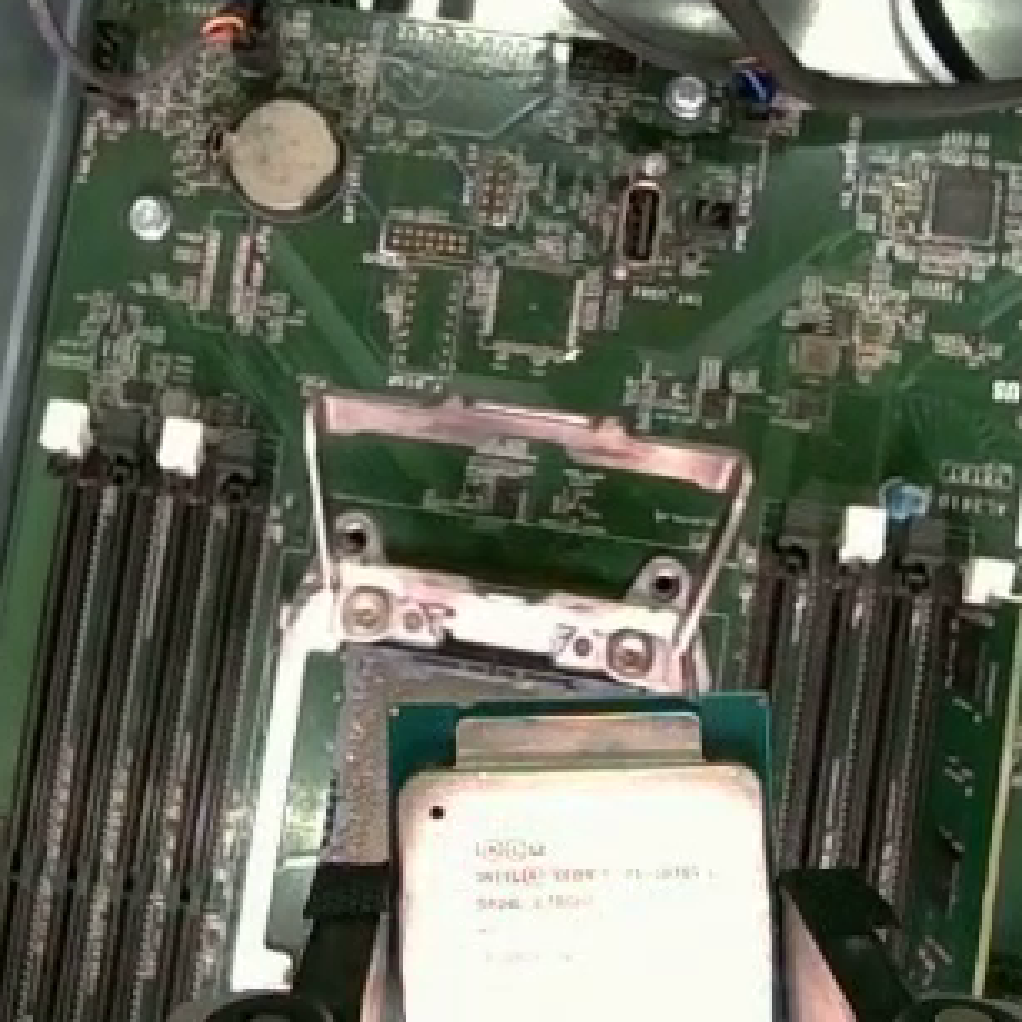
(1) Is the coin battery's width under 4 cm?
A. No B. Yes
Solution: B.
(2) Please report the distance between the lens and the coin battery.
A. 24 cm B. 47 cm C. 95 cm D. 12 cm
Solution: A.
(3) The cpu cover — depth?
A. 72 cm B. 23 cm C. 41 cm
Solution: B.
